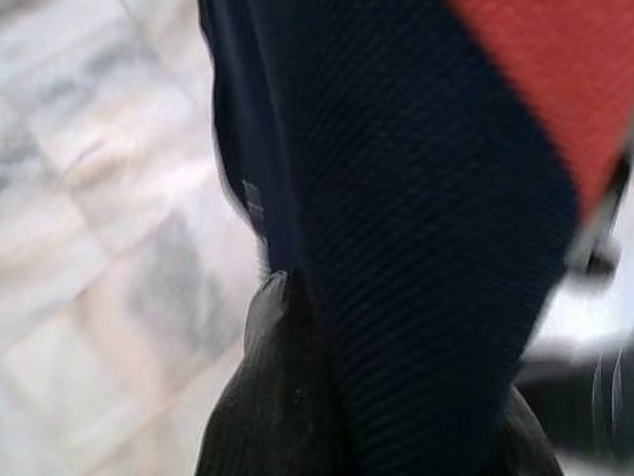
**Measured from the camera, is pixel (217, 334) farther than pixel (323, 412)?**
yes

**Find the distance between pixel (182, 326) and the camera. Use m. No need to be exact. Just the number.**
0.85

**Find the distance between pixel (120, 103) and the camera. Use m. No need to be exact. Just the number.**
0.95

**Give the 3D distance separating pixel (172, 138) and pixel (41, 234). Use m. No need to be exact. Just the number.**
0.27

